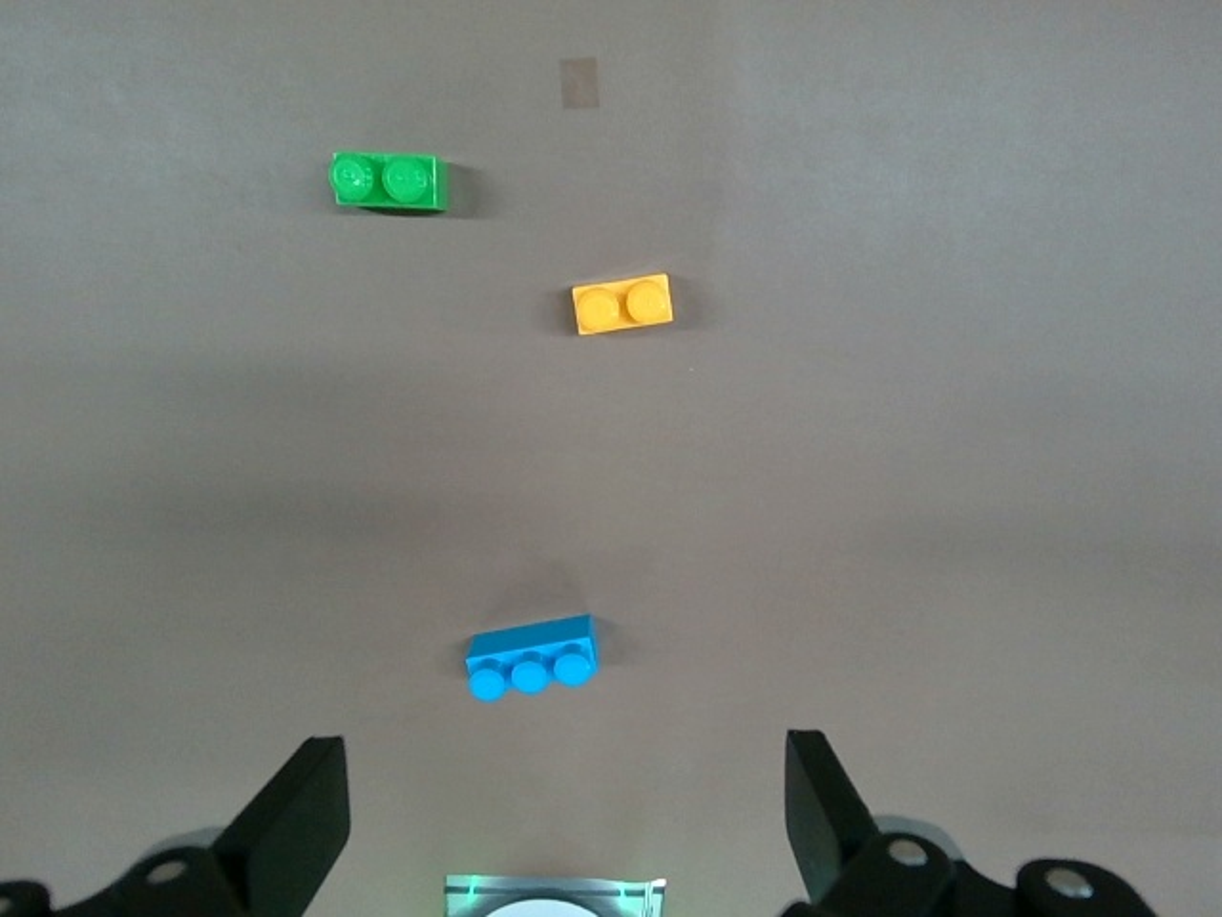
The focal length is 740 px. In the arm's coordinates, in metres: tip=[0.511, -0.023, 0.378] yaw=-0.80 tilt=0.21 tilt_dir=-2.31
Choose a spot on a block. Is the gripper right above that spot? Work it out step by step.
Block: at (527, 658)
Going straight down, the gripper lands at: (594, 396)
Error right in the picture ≈ -0.054 m
Error up in the picture ≈ -0.183 m
Picture right, in the arm's axes = (cos(yaw), sin(yaw)) = (cos(-0.80), sin(-0.80)) = (0.697, -0.717)
Picture up, in the arm's axes = (-sin(yaw), cos(yaw)) = (0.717, 0.697)
Move = error right × picture right + error up × picture up = -0.054 × (0.697, -0.717) + (-0.183) × (0.717, 0.697) = (-0.169, -0.089) m
Goal = tip + move = (0.511, -0.023) + (-0.169, -0.089) = (0.342, -0.112) m
Length of the move = √((-0.169)² + (-0.089)²) = 0.191 m
Lined up (within 0.02 m)? 0.191 ≥ 0.02, so no
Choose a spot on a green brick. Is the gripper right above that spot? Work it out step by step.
Green brick: at (367, 180)
Going straight down, the gripper lands at: (594, 396)
Error right in the picture ≈ -0.131 m
Error up in the picture ≈ 0.147 m
Picture right, in the arm's axes = (cos(yaw), sin(yaw)) = (cos(-0.80), sin(-0.80)) = (0.697, -0.717)
Picture up, in the arm's axes = (-sin(yaw), cos(yaw)) = (0.717, 0.697)
Move = error right × picture right + error up × picture up = -0.131 × (0.697, -0.717) + 0.147 × (0.717, 0.697) = (0.014, 0.196) m
Goal = tip + move = (0.511, -0.023) + (0.014, 0.196) = (0.525, 0.173) m
Length of the move = √(0.014² + 0.196²) = 0.196 m
Lined up (within 0.02 m)? 0.196 ≥ 0.02, so no
